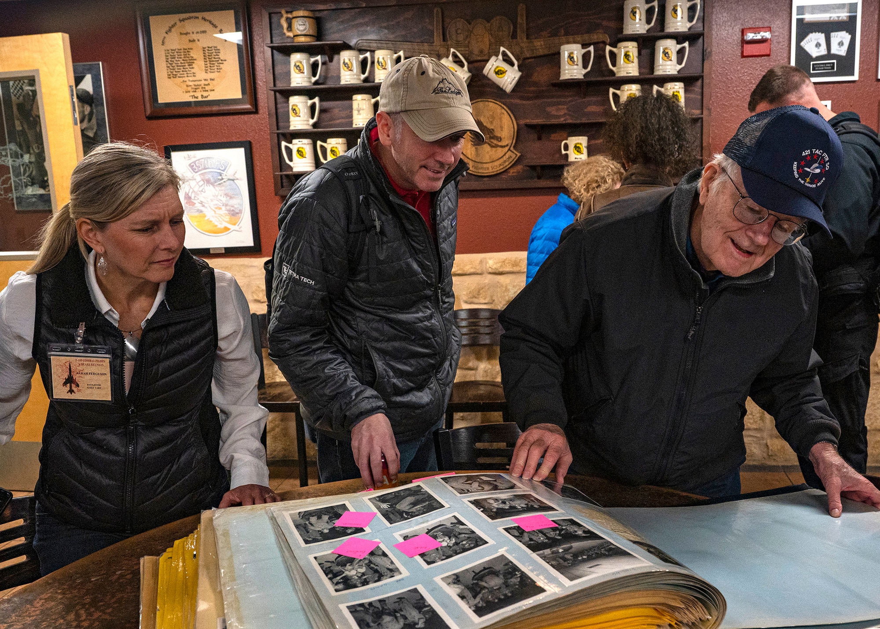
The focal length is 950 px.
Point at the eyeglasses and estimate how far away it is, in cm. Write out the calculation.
Location: (761, 215)
Opposite edges: (721, 169), (800, 239)
Apparent span = √((800 - 721)² + (239 - 169)²) = 106 px
Actual span ≈ 16.8 cm
Depth = focal length × actual span / apparent span = 950 × 16.8 / 106 = 150.6 cm
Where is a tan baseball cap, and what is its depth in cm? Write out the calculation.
Location: (428, 99)
Opposite edges: (389, 73), (484, 138)
Apparent span = √((484 - 389)² + (138 - 73)²) = 115 px
Actual span ≈ 23.0 cm
Depth = focal length × actual span / apparent span = 950 × 23.0 / 115 = 190.0 cm
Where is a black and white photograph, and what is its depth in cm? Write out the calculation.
Location: (573, 549)
Opposite edges: (501, 528), (642, 565)
Apparent span = √((642 - 501)² + (565 - 528)²) = 146 px
Actual span ≈ 18.1 cm
Depth = focal length × actual span / apparent span = 950 × 18.1 / 146 = 117.8 cm
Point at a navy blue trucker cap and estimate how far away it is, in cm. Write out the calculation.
Location: (787, 160)
Opposite edges: (755, 114), (830, 234)
Apparent span = √((830 - 755)² + (234 - 114)²) = 142 px
Actual span ≈ 21.9 cm
Depth = focal length × actual span / apparent span = 950 × 21.9 / 142 = 146.5 cm
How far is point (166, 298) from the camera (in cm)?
180.4
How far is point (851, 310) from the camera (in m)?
2.781
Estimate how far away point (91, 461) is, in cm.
175.5
